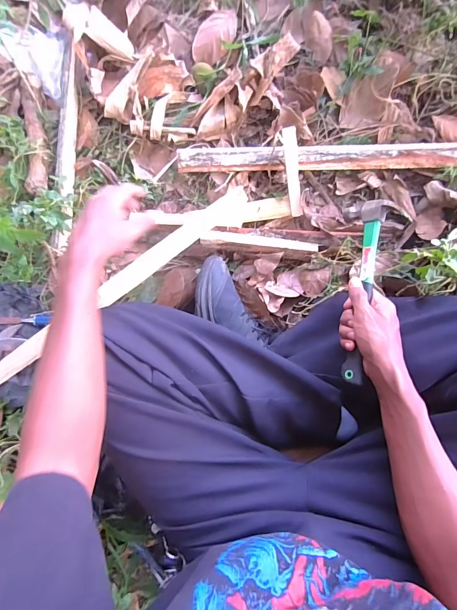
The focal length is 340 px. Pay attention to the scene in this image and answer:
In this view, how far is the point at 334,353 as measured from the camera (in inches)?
20.42

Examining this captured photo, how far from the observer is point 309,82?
62.6 cm

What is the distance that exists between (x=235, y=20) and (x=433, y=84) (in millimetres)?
391

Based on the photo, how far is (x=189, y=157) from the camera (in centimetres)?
64.9

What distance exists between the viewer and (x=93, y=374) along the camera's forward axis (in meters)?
0.379

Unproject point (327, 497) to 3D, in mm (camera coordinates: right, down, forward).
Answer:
(124, 242, 425)

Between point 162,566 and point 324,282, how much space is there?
18.73 inches

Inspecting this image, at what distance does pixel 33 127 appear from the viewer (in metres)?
0.672

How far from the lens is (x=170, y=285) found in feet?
2.054

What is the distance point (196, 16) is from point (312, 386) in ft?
2.455

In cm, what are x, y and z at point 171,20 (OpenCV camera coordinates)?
(-11.7, -57.8, 68.8)

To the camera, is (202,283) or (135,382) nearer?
(135,382)

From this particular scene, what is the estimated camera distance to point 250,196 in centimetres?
66.2

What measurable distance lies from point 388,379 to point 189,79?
643mm

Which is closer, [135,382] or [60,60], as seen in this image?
[135,382]

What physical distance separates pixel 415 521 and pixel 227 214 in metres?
0.508

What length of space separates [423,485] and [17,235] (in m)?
0.607

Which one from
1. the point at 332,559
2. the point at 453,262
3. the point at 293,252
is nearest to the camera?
the point at 332,559

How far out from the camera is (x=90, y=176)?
0.664 metres

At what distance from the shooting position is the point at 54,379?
349mm

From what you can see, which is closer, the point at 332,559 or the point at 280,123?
the point at 332,559

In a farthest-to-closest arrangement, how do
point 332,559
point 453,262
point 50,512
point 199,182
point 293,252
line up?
point 199,182
point 293,252
point 453,262
point 332,559
point 50,512

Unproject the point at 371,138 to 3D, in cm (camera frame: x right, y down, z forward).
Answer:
(26.8, -31.1, 63.0)
